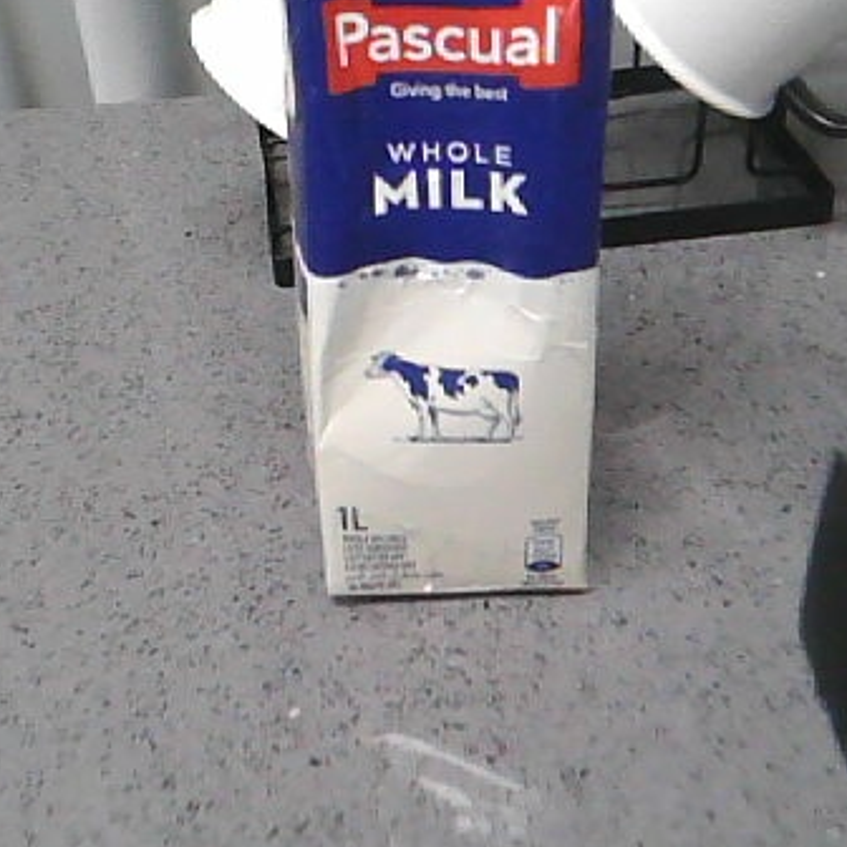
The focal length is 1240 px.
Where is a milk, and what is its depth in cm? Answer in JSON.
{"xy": [449, 41], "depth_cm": 25.8}
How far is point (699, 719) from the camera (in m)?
0.314
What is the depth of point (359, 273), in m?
0.287
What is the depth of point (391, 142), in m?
0.272
